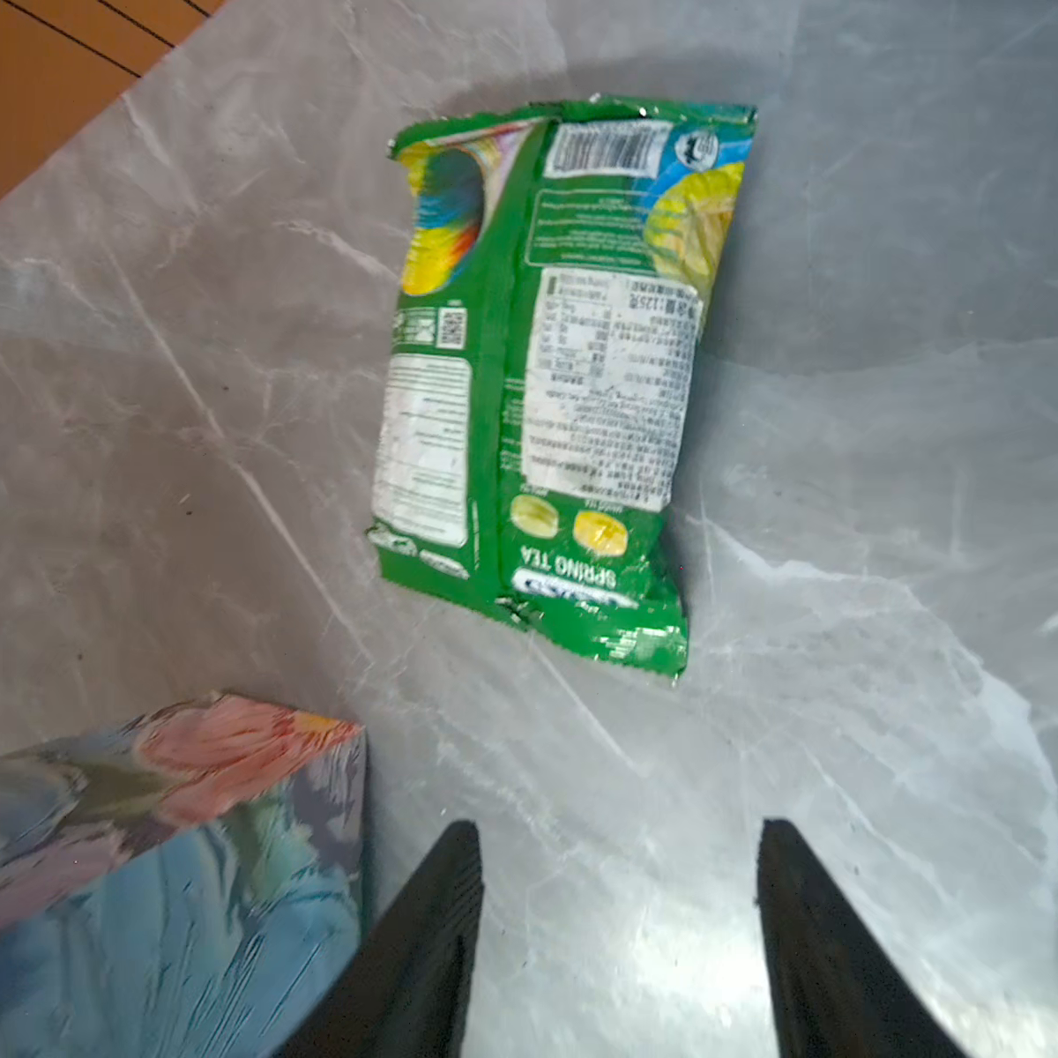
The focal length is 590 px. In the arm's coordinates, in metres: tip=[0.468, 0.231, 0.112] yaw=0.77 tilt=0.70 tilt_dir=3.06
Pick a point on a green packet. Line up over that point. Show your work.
Green packet: pixel (576, 204)
Spot straight below the gripper: (765, 704)
Offset right in the image ≈ -0.043 m
Offset up in the image ≈ 0.137 m
Image right, in the arm's axes = (cos(yaw), sin(yaw)) = (cos(0.77), sin(0.77)) = (0.718, 0.696)
Image up, in the arm's axes = (-sin(yaw), cos(yaw)) = (-0.696, 0.718)
Move = offset right * image right + offset up * image up = -0.043 * (0.718, 0.696) + 0.137 * (-0.696, 0.718) = (-0.126, 0.068) m
Target = tip + move = (0.468, 0.231) + (-0.126, 0.068) = (0.342, 0.299) m
Distance to move = sqrt((-0.126)^2 + 0.068^2) = 0.143 m
Already lined up (within 0.02 m)? 0.143 >= 0.02, so no
